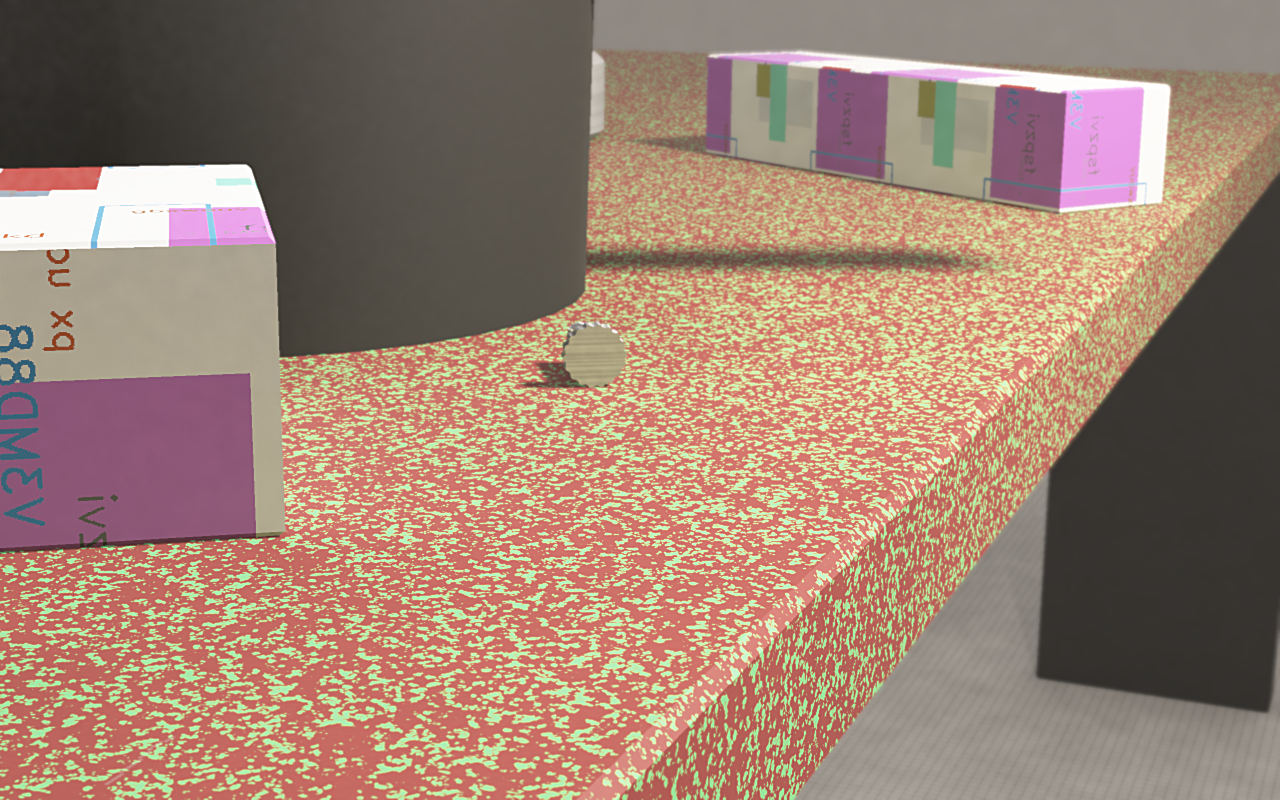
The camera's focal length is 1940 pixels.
point column 808, row 58 depth: 71.6 cm.
camera proximity the bolt at column 593, row 353 vs the box at column 944, row 128: The bolt.
straight-line distance the box at column 944, row 128 to the bolt at column 593, row 353: 30.0 cm.
depth gap point column 902, row 104 vs point column 586, row 574: 38.7 cm.
point column 855, row 52 depth value: 406.4 cm.
point column 69, row 196 depth (from camera): 30.0 cm.
sensor-to-point column 1151, row 116 distance: 60.5 cm.
camera depth of point column 361, row 799: 19.1 cm.
